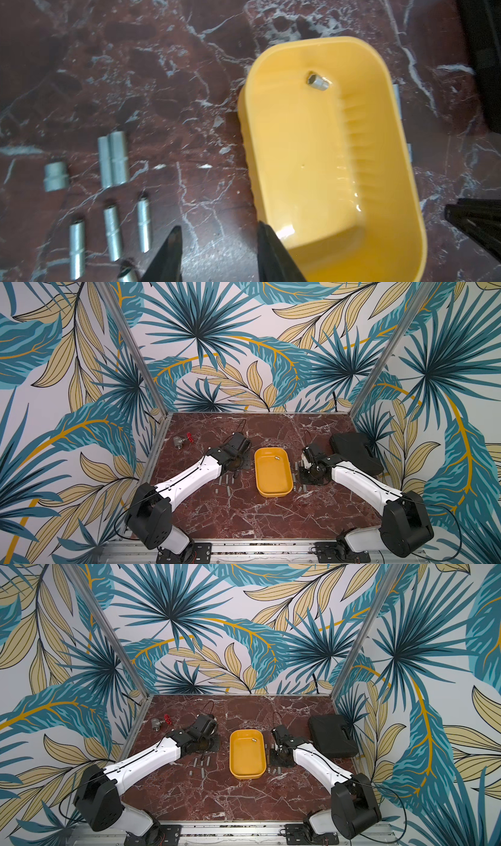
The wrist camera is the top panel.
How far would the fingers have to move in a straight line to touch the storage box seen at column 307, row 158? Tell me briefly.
My estimate: 0.189 m.
